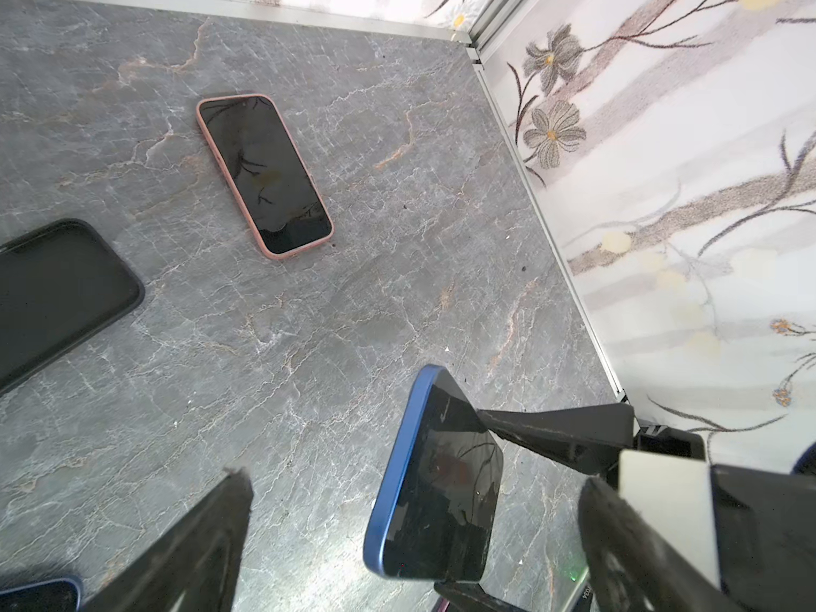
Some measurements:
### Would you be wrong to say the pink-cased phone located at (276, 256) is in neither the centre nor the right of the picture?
No

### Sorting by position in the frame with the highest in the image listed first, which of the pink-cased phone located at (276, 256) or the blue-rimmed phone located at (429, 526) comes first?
The pink-cased phone

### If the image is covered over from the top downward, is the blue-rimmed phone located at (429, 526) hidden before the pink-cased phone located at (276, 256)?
No

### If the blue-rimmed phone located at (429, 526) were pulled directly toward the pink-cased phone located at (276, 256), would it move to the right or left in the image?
Left

